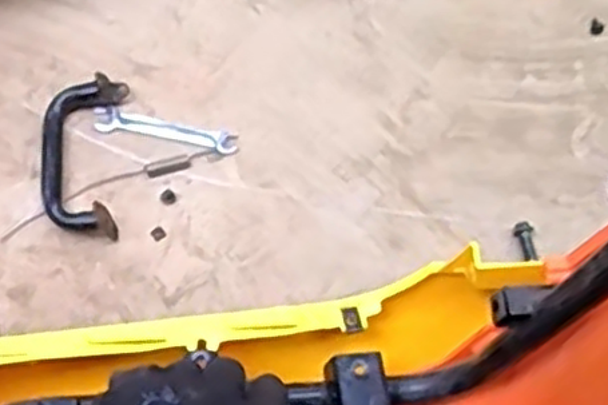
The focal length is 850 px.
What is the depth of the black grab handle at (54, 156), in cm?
75.8
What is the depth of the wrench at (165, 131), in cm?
78.0
